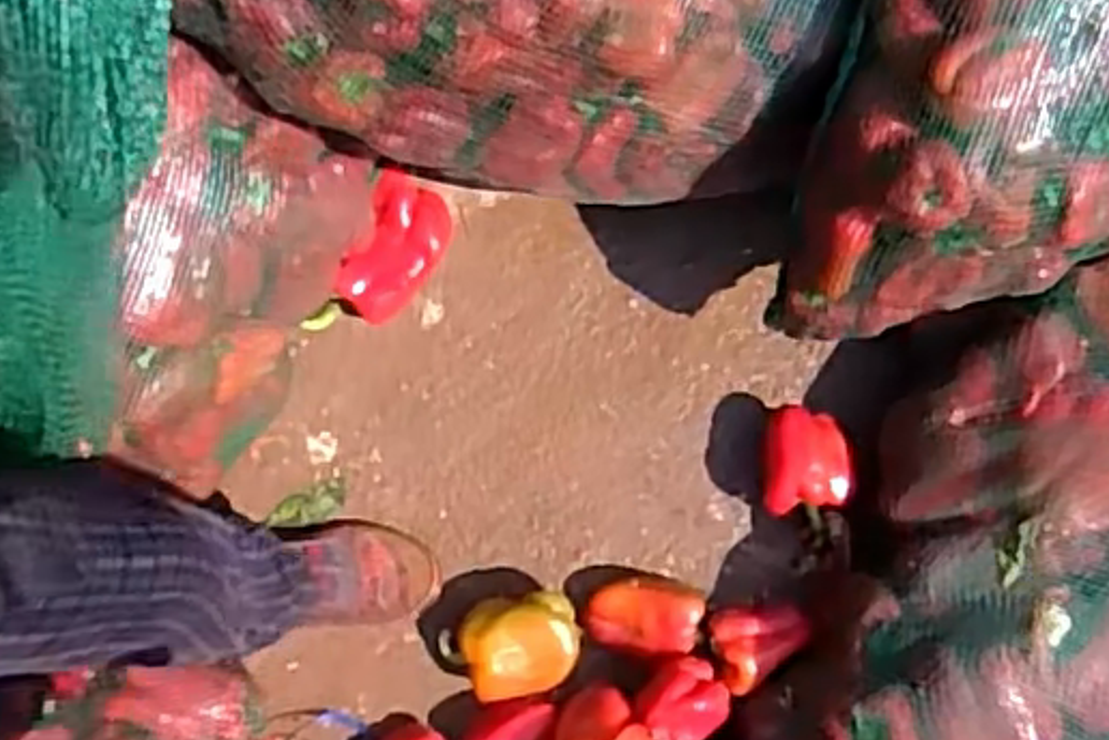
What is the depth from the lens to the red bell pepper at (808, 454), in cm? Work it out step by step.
Edge pixels: (786, 405), (786, 516)
Actual size across the view ≈ 10.1 cm
Size in pixels = 516 - 405 = 111 px
Focal length ≈ 1250 px
Distance = focal length * actual size / size in pixels = 1250 * 10.1 / 111 = 113.7 cm
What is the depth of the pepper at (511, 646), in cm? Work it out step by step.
Edge pixels: (456, 640), (581, 640)
Actual size across the view ≈ 11.3 cm
Size in pixels = 581 - 456 = 125 px
Distance = focal length * actual size / size in pixels = 1250 * 11.3 / 125 = 113.0 cm
